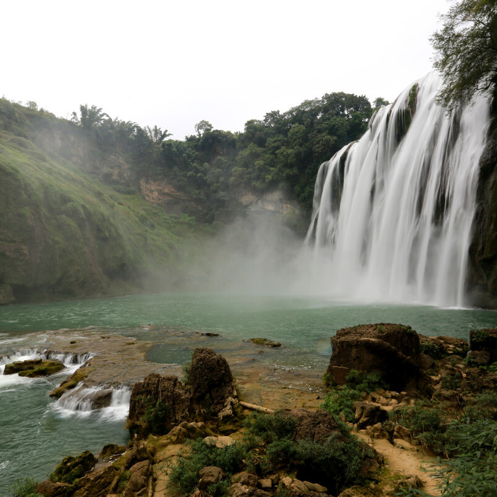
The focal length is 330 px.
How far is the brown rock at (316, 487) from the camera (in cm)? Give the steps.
Edges: (304, 484), (327, 489)
True span ≈ 29.7 cm
Span in the image = √((327 − 304)² + (489 − 484)²) = 24 px
Depth = focal length × true span ÷ span in the image = 330 × 29.7 ÷ 24 = 408.4 cm
